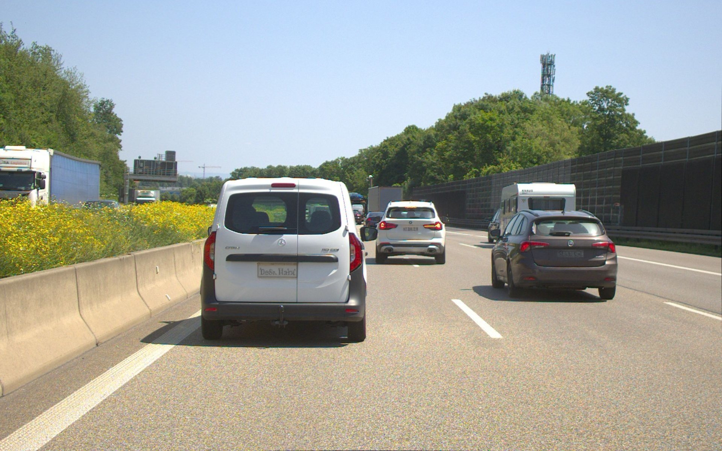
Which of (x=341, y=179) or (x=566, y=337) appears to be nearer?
(x=341, y=179)

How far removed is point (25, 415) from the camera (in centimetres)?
910

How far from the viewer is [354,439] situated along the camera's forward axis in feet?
27.6

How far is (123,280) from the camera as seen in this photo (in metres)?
15.1

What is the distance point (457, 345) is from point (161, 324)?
12.7 ft

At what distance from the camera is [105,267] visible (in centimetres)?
1418

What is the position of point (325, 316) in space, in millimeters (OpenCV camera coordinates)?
(-325, 932, 12702)

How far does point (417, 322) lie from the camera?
54.2 feet

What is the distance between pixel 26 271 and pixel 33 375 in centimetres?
186

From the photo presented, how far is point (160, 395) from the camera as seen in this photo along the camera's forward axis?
10.1 metres

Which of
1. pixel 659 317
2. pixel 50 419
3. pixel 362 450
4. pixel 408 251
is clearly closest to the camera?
pixel 362 450

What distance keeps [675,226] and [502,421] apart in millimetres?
48513

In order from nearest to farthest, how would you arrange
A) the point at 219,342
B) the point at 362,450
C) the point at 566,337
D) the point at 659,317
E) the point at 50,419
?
the point at 362,450 → the point at 50,419 → the point at 219,342 → the point at 566,337 → the point at 659,317

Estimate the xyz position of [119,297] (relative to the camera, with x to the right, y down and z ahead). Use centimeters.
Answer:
(-276, 88, 1488)

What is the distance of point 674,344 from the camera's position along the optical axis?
563 inches

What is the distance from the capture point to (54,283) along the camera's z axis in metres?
11.9

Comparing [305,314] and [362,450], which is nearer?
[362,450]

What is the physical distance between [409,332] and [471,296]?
596 centimetres

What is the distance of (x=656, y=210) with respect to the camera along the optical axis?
208ft

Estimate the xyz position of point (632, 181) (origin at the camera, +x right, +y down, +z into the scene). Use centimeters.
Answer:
(1458, -210, 6860)

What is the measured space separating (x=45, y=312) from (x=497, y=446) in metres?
4.96

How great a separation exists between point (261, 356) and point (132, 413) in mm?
3698

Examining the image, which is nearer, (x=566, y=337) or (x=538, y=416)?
(x=538, y=416)
